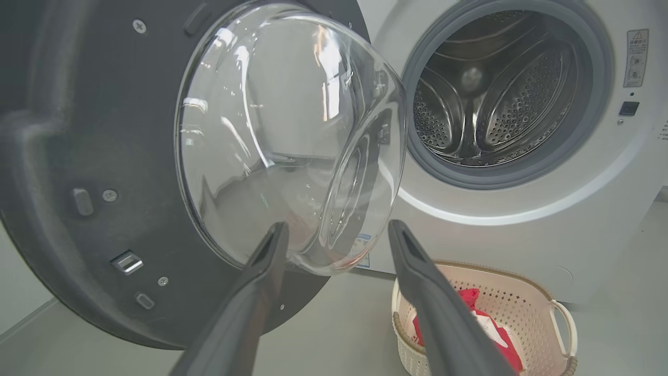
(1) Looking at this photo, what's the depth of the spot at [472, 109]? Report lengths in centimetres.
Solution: 72.6 centimetres
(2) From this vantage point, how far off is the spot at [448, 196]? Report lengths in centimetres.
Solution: 54.8 centimetres
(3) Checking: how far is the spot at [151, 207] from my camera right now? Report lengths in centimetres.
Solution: 15.0 centimetres
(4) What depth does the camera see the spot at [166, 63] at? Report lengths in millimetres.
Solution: 146 millimetres
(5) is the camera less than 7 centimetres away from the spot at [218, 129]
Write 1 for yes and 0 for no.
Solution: 0
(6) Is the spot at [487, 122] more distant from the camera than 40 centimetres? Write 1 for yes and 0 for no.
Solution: 1
